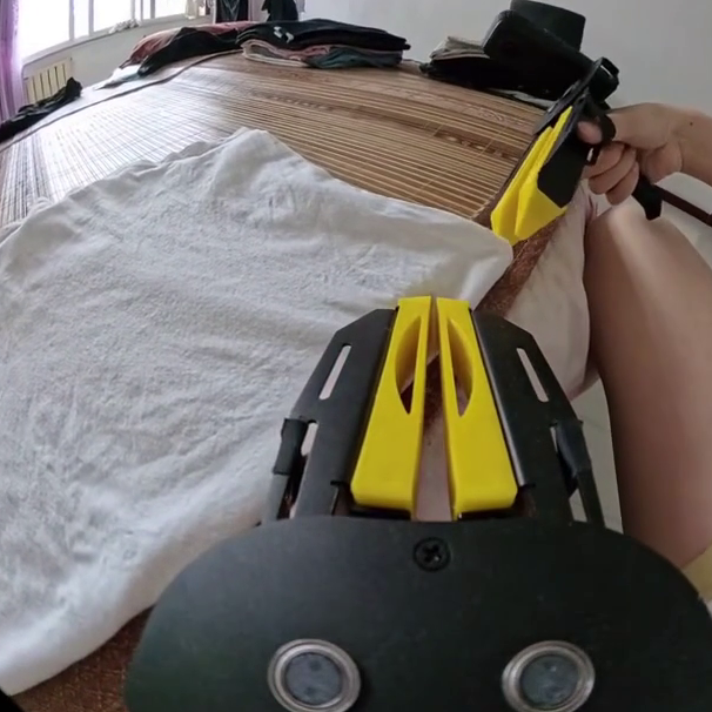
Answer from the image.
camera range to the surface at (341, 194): 10.2 inches
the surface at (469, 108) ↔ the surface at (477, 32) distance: 91.0 inches
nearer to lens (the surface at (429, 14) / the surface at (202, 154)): The surface at (202, 154)
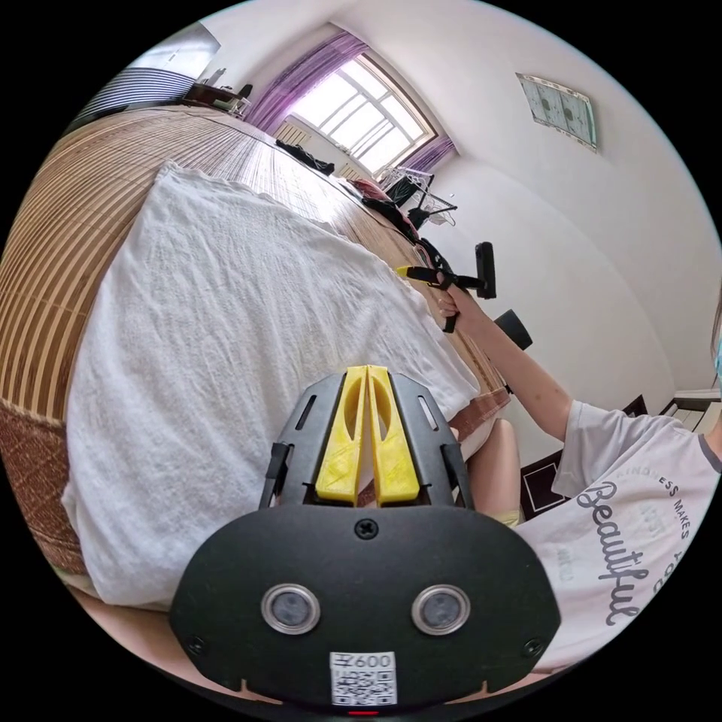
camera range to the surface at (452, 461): 2.8 inches
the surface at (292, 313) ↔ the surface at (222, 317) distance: 3.0 inches
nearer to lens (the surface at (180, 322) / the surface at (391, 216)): The surface at (180, 322)
